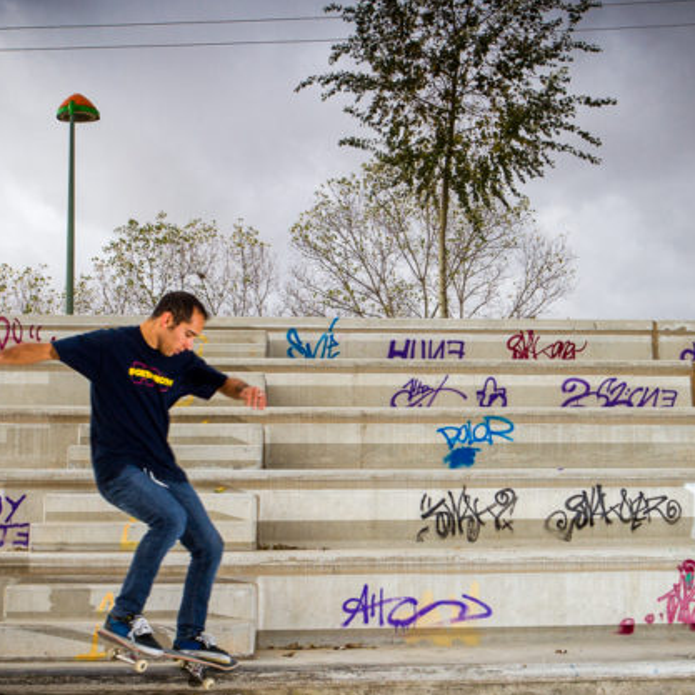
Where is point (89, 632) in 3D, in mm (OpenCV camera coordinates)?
(-1672, 1849, 5497)

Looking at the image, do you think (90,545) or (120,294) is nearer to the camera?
(90,545)

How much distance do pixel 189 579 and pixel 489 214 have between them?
22922 millimetres

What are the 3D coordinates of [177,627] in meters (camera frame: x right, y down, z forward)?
(-1.04, 1.72, 5.18)

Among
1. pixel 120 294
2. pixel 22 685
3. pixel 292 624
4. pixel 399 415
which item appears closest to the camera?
pixel 22 685

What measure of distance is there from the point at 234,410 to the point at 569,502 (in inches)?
129

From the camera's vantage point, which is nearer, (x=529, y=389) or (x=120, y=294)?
(x=529, y=389)

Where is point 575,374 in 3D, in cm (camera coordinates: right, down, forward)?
(258, 30, 946)

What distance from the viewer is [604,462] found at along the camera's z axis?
829cm

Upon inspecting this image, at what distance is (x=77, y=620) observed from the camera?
5.62 metres

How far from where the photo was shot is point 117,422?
5127mm

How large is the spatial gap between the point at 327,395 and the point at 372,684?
4.41 m

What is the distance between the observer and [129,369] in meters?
5.21

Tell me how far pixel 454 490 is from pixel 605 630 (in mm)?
1656

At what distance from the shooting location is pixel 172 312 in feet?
17.5

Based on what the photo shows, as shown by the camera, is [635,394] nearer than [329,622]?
No

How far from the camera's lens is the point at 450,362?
9.38 m

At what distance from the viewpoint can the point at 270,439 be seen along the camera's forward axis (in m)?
8.18

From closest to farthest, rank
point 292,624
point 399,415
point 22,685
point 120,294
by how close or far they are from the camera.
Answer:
point 22,685
point 292,624
point 399,415
point 120,294

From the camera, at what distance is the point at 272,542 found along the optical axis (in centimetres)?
702

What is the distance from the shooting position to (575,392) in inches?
366

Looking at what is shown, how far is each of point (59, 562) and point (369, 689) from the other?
238 cm

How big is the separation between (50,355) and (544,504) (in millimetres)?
4169
